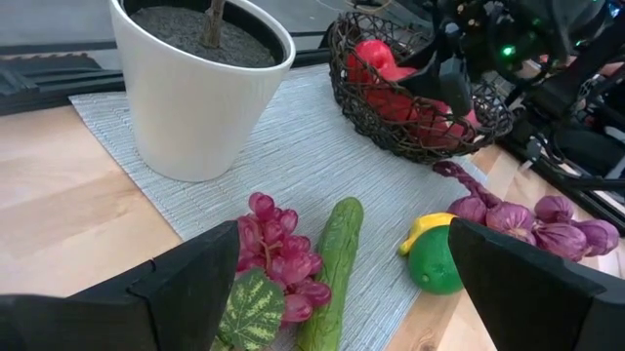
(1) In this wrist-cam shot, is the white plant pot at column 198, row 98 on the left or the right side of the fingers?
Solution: left
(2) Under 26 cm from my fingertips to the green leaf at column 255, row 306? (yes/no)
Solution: Yes.
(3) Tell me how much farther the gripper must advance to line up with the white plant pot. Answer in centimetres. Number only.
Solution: 12.8
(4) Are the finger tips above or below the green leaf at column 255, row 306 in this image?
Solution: Above.
